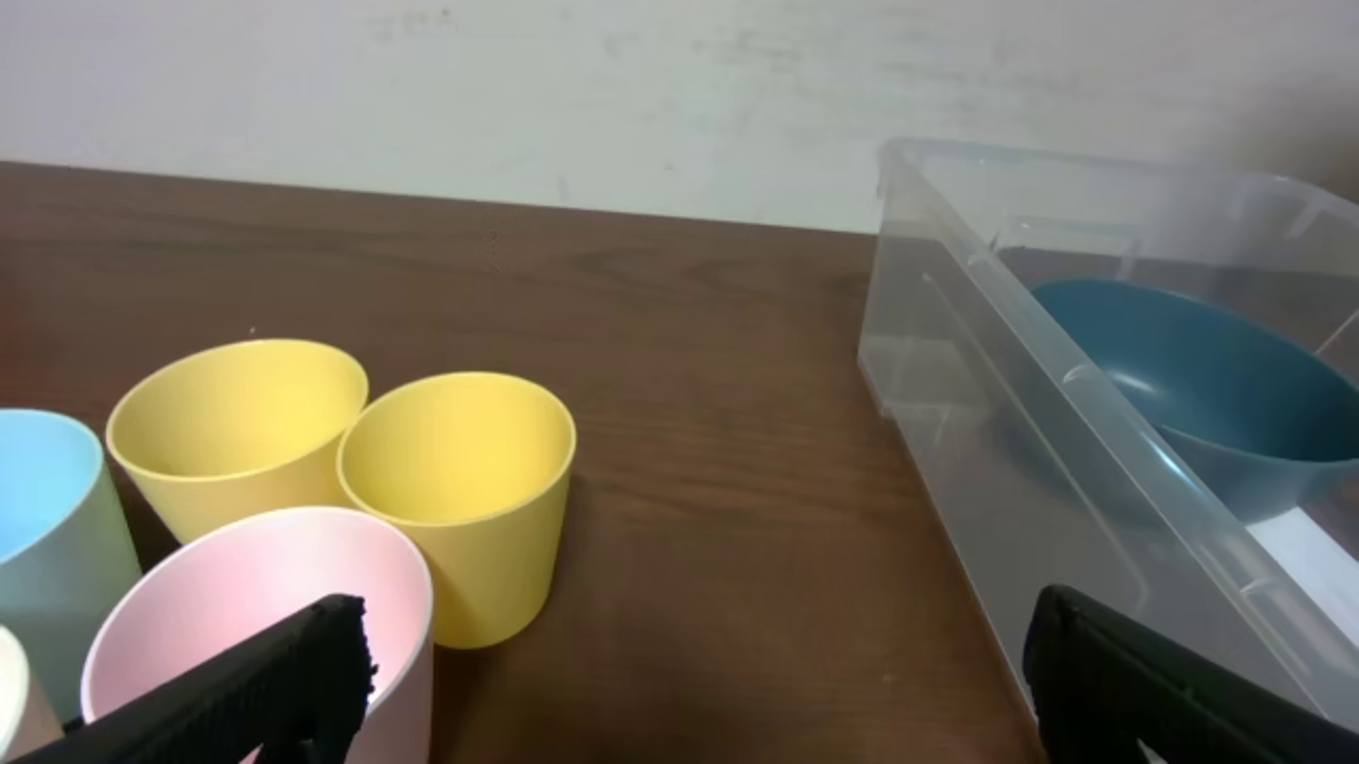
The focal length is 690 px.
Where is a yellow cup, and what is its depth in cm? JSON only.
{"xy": [459, 446], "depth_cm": 27.4}
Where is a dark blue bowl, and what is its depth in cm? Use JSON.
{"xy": [1247, 404], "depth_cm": 38.1}
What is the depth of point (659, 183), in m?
0.590
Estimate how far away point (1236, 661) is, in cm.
15.7
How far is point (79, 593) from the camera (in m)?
0.204
